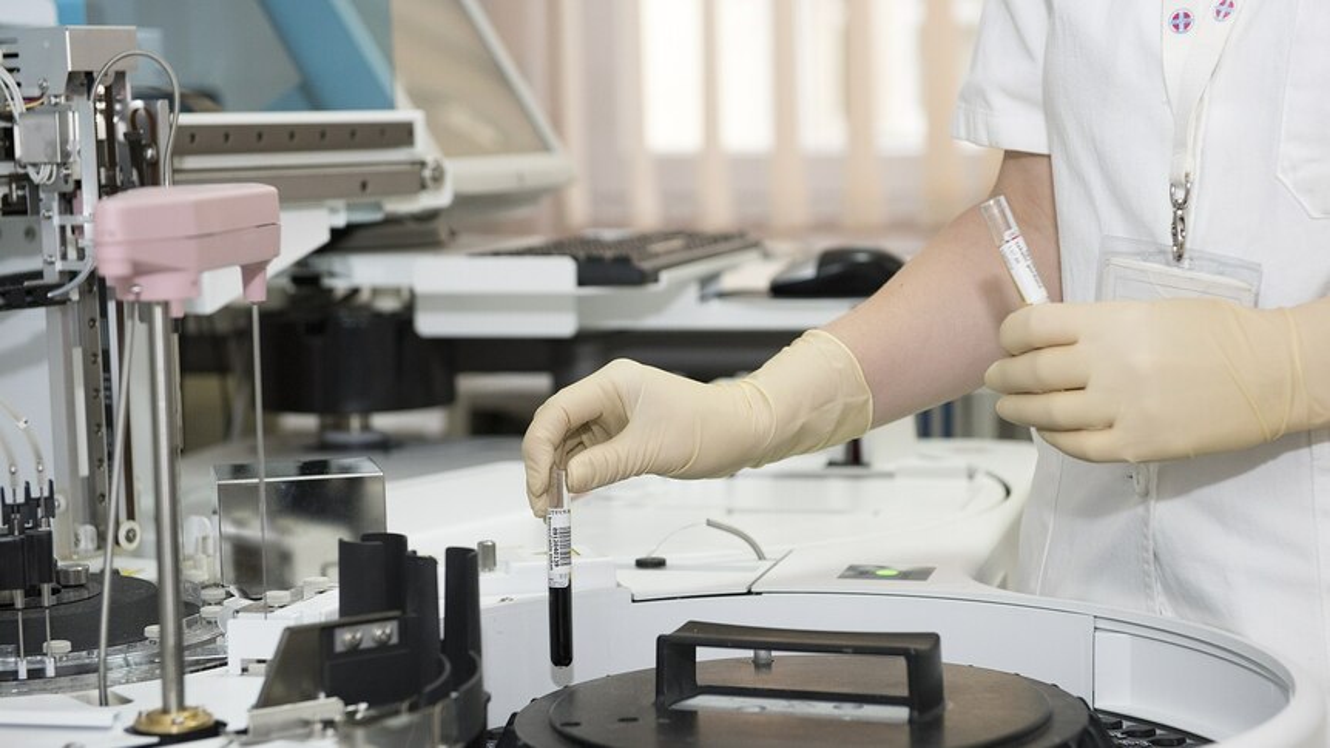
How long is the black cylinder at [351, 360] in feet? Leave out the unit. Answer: 0.6
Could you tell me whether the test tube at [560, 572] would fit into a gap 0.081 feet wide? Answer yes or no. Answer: Yes.
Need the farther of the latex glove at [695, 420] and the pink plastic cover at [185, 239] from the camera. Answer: latex glove
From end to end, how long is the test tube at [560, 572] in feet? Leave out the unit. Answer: 0.3
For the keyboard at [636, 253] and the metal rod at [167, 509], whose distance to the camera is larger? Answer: keyboard
